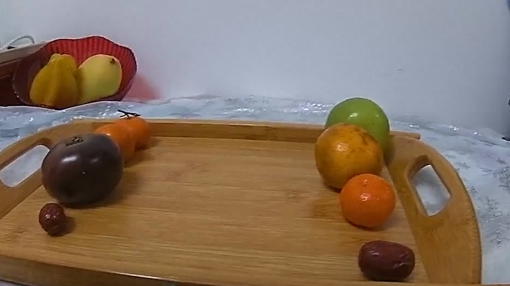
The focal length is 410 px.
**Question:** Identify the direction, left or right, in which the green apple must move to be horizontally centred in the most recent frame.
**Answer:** left

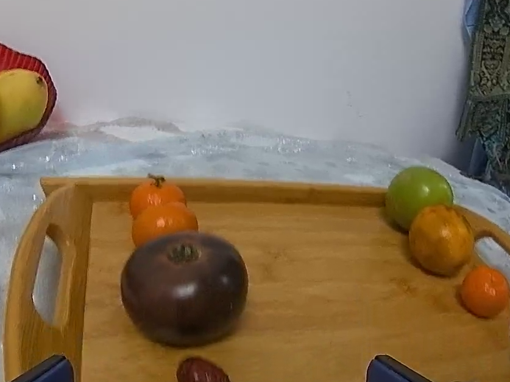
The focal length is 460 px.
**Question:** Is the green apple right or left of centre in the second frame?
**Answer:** right

